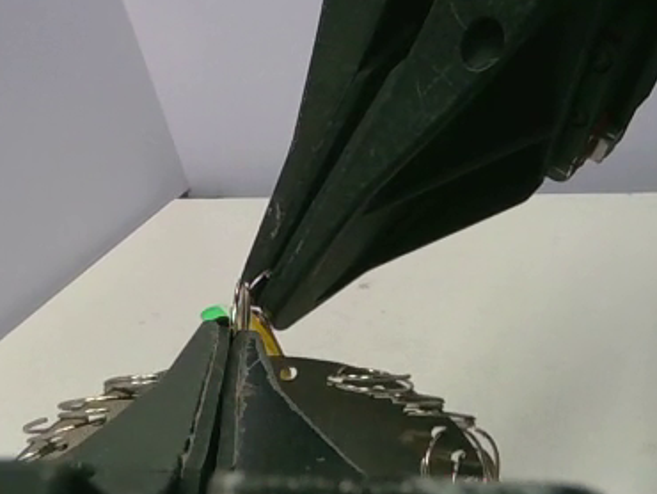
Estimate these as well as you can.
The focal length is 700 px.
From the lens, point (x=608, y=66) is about 156 mm away.
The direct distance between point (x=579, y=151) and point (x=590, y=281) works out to 453 mm.
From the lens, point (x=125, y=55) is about 915 mm away.
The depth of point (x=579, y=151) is 176 mm.
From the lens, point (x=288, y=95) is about 883 mm away.
